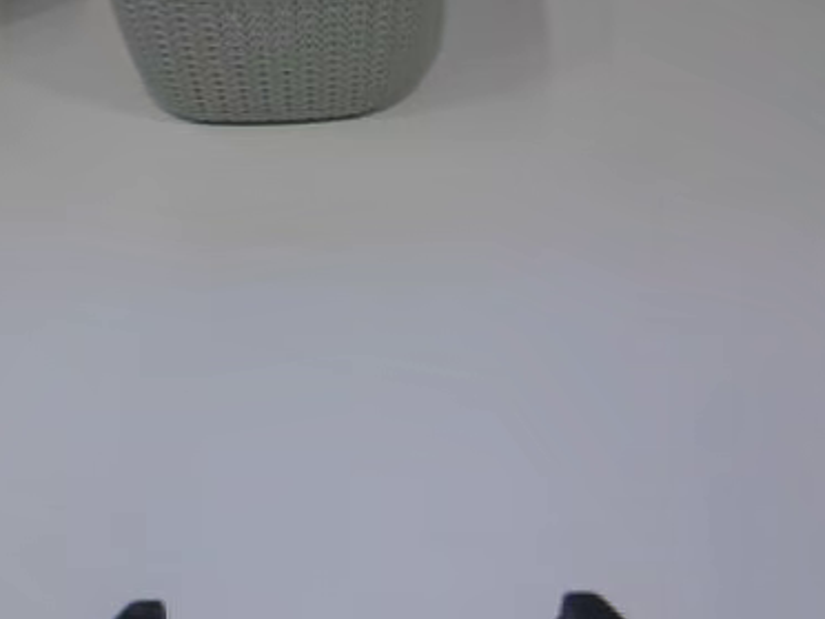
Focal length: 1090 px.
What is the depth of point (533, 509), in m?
0.385
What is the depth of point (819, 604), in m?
0.361
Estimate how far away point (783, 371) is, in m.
0.419
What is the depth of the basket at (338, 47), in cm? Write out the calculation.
Physical size ≈ 14.4 cm
Edge pixels: (118, 16), (440, 16)
Size in pixels = 440 − 118 = 322 px
Depth = focal length × physical size ÷ size in pixels = 1090 × 14.4 ÷ 322 = 48.7 cm
